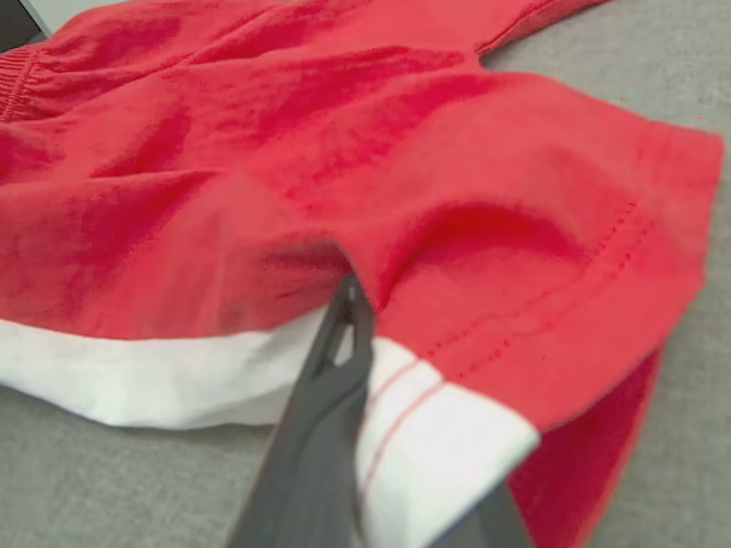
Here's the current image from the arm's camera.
Q1. Estimate how far from the lens the spot at <12, 218> is. Give it in inches. Spell it out.
A1. six inches

Q2. Distance of the spot at <85, 206> from the lens (inches)? Spell it out.
A2. six inches

Q3. What is the distance between the camera and the spot at <333, 58> (inches)? Spell it out.
A3. nine inches

Q4. I'm trying to figure out if the spot at <198, 24> or the spot at <142, 450> is closer to the camera. Which?
A4. the spot at <142, 450>

Q5. From this vantage point, how far off is the spot at <723, 263> (inches)? Spell it out.
A5. five inches

Q6. Estimate the distance from the camera to the spot at <70, 225>. Give it in inches. Spell it out.
A6. six inches

Q7. Give an estimate of the distance between the spot at <198, 24> and the spot at <12, 218>. Give it in inches. Spell it out.
A7. six inches

